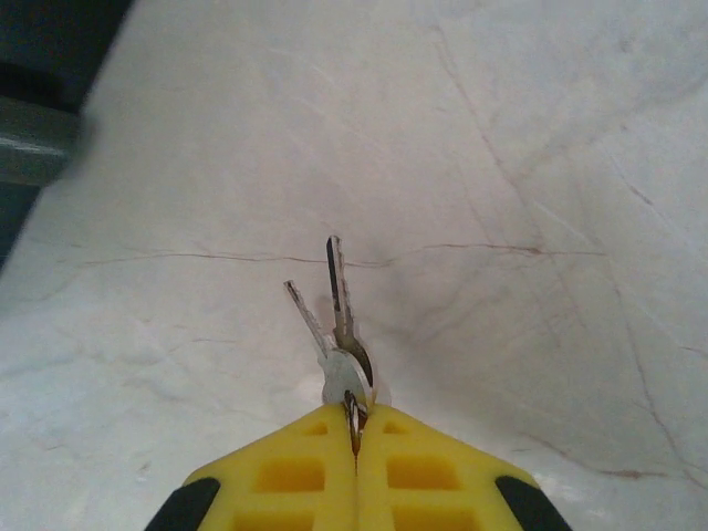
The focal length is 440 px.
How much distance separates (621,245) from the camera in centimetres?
9.2

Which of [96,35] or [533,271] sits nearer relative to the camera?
[533,271]

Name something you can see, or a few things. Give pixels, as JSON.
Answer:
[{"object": "keys", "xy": [341, 321]}]

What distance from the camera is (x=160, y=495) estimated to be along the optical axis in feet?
0.53

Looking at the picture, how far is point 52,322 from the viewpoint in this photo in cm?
17.8

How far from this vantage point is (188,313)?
14.6 cm

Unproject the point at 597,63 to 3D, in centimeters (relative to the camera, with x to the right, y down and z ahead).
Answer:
(5.3, -4.3, 9.1)

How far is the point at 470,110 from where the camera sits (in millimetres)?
102

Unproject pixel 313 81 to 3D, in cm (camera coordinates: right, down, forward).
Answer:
(-1.0, -5.1, 11.8)

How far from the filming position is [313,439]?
0.248 feet

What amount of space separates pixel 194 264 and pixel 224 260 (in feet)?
0.04

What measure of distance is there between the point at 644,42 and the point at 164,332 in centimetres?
15.6

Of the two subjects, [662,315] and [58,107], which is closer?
[662,315]

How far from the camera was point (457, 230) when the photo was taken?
0.11 metres

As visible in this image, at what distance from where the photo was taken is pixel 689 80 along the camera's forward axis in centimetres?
8.5

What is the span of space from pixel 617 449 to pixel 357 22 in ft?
0.39

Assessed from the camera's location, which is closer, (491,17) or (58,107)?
(491,17)

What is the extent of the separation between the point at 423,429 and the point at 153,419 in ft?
0.39
